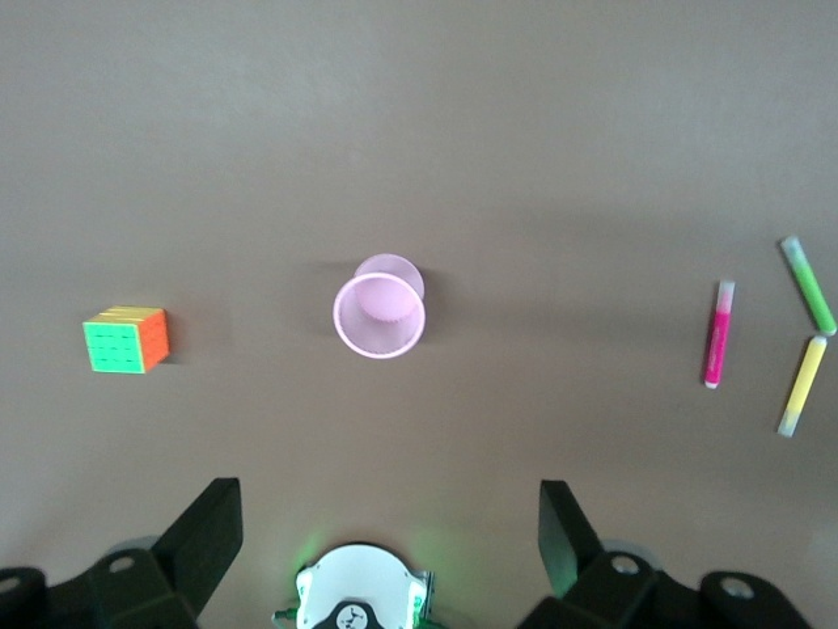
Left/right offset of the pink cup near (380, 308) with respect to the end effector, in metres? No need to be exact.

left: 0.04

